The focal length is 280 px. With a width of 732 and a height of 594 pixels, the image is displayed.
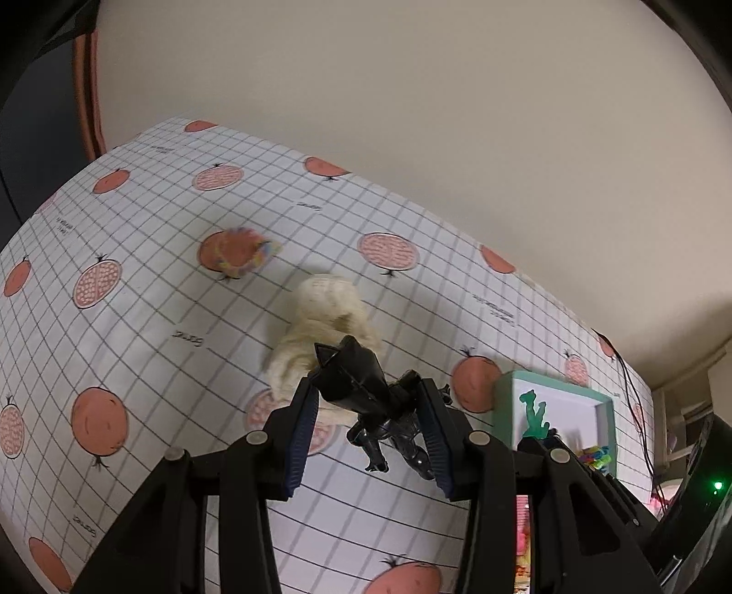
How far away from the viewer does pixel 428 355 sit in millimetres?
266

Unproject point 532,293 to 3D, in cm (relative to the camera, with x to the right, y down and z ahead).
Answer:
(25.3, -3.2, 37.1)

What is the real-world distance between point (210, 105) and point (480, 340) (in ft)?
2.151

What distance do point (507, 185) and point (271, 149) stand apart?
36.8cm

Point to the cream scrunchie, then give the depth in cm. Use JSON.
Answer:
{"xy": [320, 329], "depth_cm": 20.0}

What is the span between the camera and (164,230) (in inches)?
9.93

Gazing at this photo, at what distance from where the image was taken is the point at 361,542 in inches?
6.42

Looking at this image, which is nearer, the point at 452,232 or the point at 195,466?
the point at 195,466

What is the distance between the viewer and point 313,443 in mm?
197

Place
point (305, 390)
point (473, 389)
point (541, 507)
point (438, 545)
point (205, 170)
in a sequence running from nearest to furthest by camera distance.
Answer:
1. point (541, 507)
2. point (305, 390)
3. point (438, 545)
4. point (473, 389)
5. point (205, 170)

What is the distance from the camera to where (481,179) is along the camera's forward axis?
354 mm

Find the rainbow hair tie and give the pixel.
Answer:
(243,251)

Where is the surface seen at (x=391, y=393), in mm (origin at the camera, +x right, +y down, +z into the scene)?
(11, 33, 115)

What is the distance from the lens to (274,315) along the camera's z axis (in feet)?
0.796

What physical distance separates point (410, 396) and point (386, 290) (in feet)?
0.605

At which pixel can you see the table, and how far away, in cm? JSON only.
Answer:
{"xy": [137, 320], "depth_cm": 19.7}

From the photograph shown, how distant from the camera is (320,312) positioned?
0.681ft

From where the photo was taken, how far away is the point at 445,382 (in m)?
0.256

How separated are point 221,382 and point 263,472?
0.159 m

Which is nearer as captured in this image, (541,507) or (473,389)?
(541,507)
